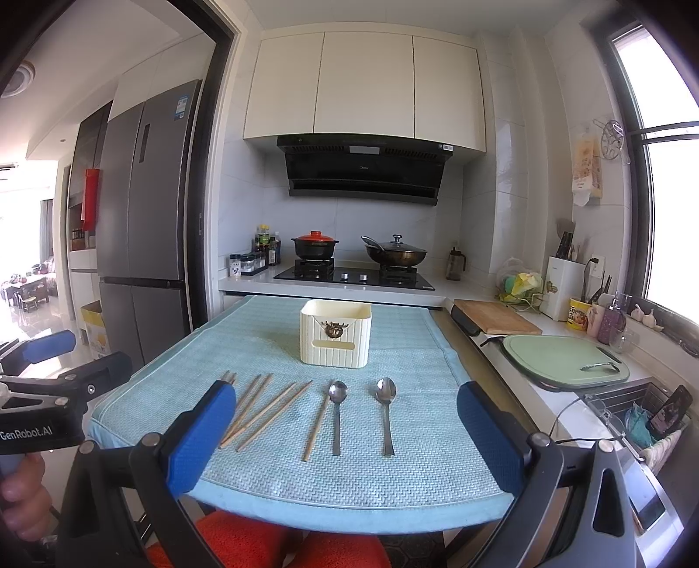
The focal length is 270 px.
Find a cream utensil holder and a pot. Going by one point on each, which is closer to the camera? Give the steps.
Cream utensil holder: at (336, 330), depth ≈ 59.1 cm
Pot: at (394, 253), depth ≈ 123.5 cm
Compare the depths: 59.1 < 123.5
Closer: cream utensil holder
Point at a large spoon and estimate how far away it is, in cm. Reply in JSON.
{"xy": [338, 389], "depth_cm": 49.6}
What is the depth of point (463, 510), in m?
0.248
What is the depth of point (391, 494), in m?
0.285
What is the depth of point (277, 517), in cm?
24.9
